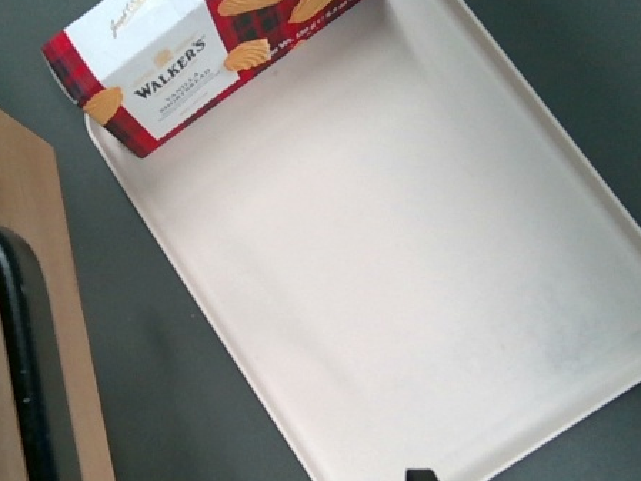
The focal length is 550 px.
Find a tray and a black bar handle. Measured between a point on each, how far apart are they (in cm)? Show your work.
Tray: at (553, 376), depth ≈ 36.0 cm
Black bar handle: at (23, 376), depth ≈ 11.6 cm
Difference across the image ≈ 24.0 cm
Depth difference = 36.0 − 11.6 = 24.4 cm
Total distance = √(difference across the image² + depth difference²) = √(24.0² + 24.4²) = 34.2 cm
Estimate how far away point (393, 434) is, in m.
0.37
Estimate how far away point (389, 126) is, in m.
0.38
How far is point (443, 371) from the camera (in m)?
0.37
